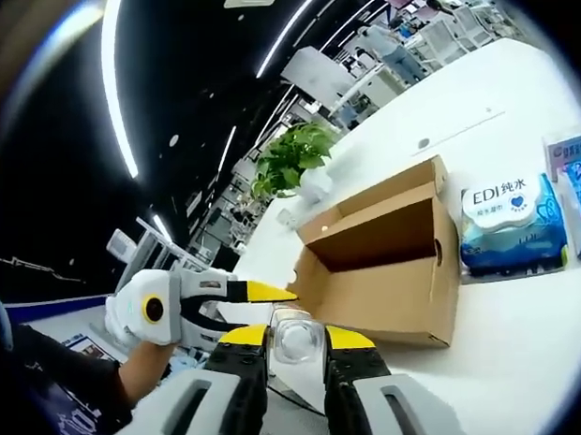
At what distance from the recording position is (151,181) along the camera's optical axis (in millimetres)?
2949

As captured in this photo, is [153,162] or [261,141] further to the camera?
[261,141]

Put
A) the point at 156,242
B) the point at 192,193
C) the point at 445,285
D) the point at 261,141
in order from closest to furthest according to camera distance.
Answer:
the point at 445,285 < the point at 156,242 < the point at 192,193 < the point at 261,141

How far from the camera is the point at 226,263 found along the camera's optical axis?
8.733ft

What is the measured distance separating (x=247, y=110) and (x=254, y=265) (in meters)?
5.103

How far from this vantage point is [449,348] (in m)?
0.127

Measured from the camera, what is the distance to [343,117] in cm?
361.6

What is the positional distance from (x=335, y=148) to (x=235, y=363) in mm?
1234

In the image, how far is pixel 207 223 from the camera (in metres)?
5.456

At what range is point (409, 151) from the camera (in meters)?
0.432

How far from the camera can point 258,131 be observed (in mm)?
5382

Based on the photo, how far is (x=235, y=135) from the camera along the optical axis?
17.225 feet

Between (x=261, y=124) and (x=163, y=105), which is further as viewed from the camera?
(x=261, y=124)

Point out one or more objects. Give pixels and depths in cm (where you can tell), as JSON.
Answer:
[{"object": "white table", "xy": [513, 322]}, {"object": "potted plant", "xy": [288, 158], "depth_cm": 68.7}, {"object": "open cardboard shoe box", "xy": [381, 275], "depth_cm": 29.6}, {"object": "clear cap", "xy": [294, 338]}, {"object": "blue pack", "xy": [573, 172]}]

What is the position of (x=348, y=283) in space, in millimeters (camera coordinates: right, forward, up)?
(111, 355, -128)

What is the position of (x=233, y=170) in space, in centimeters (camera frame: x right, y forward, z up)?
(-166.7, 556.8, 139.8)

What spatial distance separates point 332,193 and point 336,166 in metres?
0.214

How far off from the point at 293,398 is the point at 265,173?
0.625 meters
